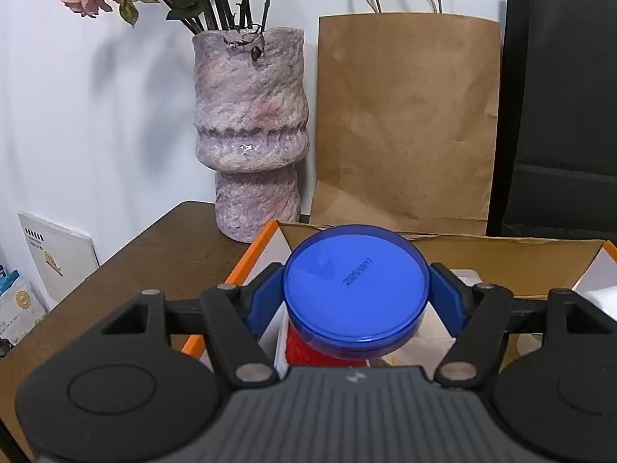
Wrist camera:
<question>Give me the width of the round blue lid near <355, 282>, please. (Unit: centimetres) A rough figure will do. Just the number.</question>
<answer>6</answer>
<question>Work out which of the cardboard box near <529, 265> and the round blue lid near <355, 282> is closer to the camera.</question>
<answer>round blue lid</answer>
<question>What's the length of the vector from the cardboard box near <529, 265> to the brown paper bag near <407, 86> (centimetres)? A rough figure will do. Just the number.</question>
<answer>22</answer>
